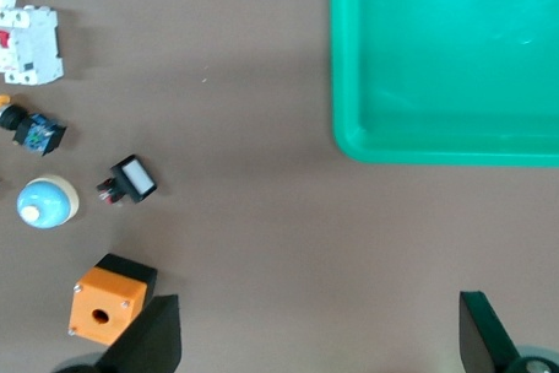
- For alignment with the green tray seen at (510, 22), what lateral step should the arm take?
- 17.4 centimetres to the right
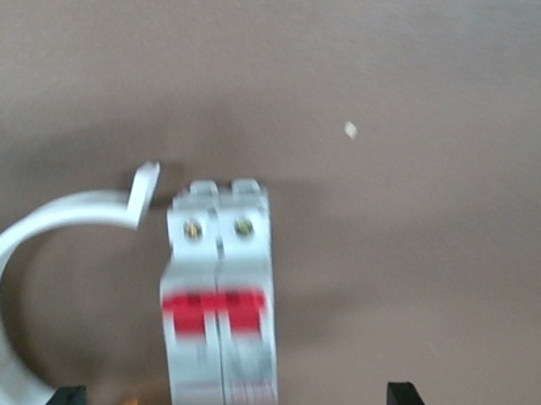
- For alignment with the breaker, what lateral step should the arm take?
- 0.6 centimetres to the left
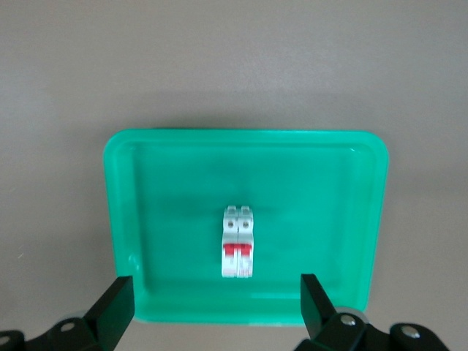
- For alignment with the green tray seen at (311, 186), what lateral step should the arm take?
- 10.7 centimetres to the right
